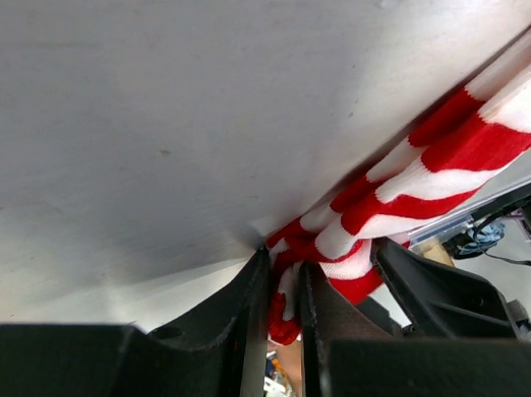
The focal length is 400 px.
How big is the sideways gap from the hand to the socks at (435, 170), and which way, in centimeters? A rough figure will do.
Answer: 4 centimeters right
